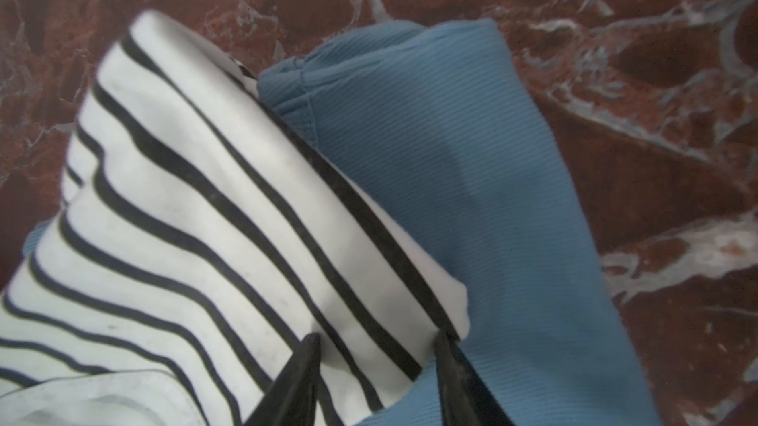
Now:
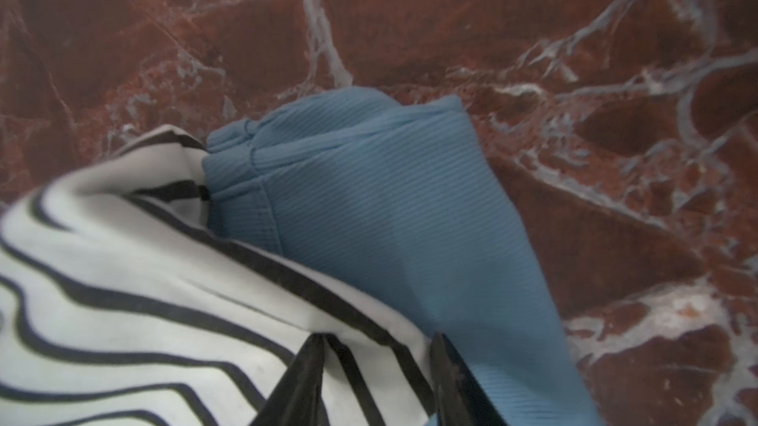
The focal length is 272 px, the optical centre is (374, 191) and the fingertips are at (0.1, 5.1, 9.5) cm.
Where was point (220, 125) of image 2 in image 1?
[270, 65]
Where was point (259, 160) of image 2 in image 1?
[308, 78]
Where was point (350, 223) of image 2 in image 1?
[387, 134]
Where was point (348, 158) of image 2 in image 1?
[388, 72]
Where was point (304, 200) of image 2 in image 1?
[346, 115]
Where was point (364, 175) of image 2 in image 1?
[403, 88]
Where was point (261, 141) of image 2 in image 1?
[309, 68]
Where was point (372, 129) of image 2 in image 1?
[412, 43]
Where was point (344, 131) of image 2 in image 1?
[385, 49]
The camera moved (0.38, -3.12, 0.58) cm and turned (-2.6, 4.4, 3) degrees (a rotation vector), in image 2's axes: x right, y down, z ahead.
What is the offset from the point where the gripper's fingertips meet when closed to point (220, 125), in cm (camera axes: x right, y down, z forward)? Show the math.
Match in image 1: (270, 65)
Lens distortion: small
With the camera's turn undone = (270, 65) rotated by (2.6, -4.4, -3) degrees = (235, 52)
Shift in y = 52 - 125 = -73 px
Pixels from centre = 52 - 191 = -139 px
Depth = (focal length * move down - pixels from centre * move ahead) / shift = (272 * (-3.12) - (-139) * 0.58) / (-73) = (-848.64 - (-80.62)) / (-73) = -768.02 / (-73) = 10.5 cm
Right of the camera: about -5.9 cm
Down from the camera: about -2.4 cm
Offset = (right, down, depth) - fingertips = (-5.9, -2.4, 10.5) - (0.1, 5.1, 9.5) = (-6.0, -7.5, 1.0) cm
If I closed now, would that point be between the fingertips? no
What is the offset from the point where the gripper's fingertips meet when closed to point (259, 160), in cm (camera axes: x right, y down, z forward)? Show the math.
Match in image 1: (308, 78)
Lens distortion: small
With the camera's turn undone = (308, 78) rotated by (2.6, -4.4, -3) degrees = (277, 65)
Shift in y = 65 - 160 = -95 px
Pixels from centre = 65 - 191 = -126 px
Depth = (focal length * move down - pixels from centre * move ahead) / shift = (272 * (-3.12) - (-126) * 0.58) / (-95) = (-848.64 - (-73.08)) / (-95) = -775.56 / (-95) = 8.2 cm
Right of the camera = (x - centre x) * depth / focal length = (259 - 374) * 8.2 / 272 = -3.5 cm
Down from the camera = (y - centre y) * depth / focal length = (160 - 191) * 8.2 / 272 = -0.9 cm
Offset = (right, down, depth) - fingertips = (-3.5, -0.9, 8.2) - (0.1, 5.1, 9.5) = (-3.6, -6.0, -1.3) cm
If I closed now, would that point be between the fingertips? no
